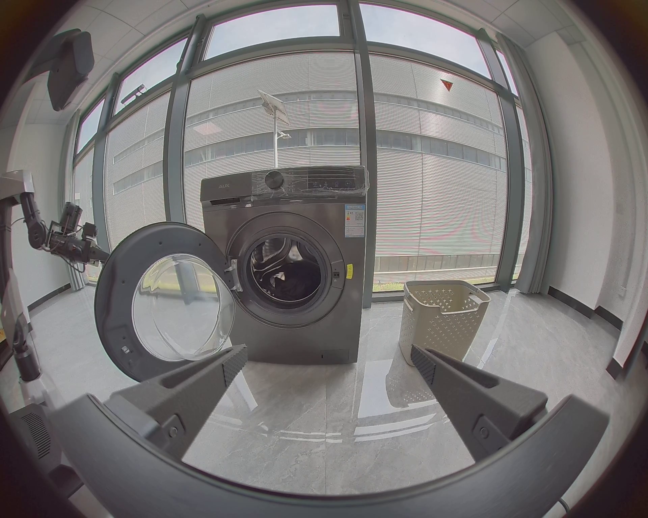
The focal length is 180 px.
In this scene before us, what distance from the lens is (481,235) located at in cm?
121.2

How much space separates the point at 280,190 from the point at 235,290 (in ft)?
1.348

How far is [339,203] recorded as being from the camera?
1.804 feet

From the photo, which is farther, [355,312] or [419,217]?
[419,217]

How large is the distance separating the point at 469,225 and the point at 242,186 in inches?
63.83

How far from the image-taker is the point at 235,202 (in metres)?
0.545

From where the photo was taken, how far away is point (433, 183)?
43.04 inches

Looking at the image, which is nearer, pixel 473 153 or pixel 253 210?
pixel 253 210

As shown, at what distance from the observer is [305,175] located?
1.729 ft

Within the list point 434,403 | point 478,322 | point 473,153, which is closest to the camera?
point 434,403

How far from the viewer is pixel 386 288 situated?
1338mm

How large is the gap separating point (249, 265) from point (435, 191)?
4.290 ft

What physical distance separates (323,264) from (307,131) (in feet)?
3.322

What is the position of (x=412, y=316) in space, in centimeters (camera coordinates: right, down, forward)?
(37.8, 24.7, 68.1)

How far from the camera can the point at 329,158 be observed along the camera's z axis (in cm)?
110.8

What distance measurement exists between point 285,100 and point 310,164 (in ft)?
1.765

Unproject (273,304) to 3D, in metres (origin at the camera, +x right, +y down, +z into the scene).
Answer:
(-0.207, 0.187, 0.693)

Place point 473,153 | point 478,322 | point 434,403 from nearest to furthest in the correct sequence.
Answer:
1. point 434,403
2. point 478,322
3. point 473,153

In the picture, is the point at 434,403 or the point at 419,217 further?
the point at 419,217

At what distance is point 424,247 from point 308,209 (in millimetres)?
1073

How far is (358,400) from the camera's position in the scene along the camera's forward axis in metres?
0.569

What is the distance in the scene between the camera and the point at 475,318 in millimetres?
597

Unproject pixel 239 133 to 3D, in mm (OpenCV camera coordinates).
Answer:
(-620, -919, 1046)
